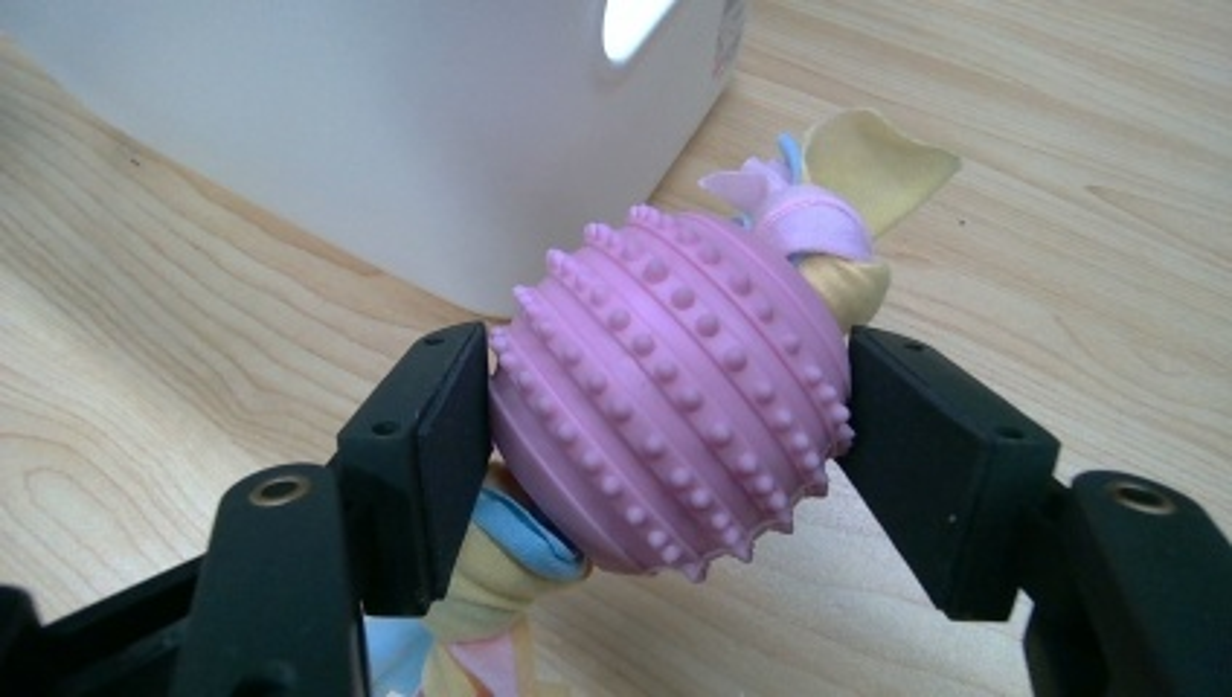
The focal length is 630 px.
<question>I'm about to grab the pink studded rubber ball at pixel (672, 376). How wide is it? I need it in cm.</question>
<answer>4.9 centimetres</answer>
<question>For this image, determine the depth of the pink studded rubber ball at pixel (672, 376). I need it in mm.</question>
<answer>81 millimetres</answer>
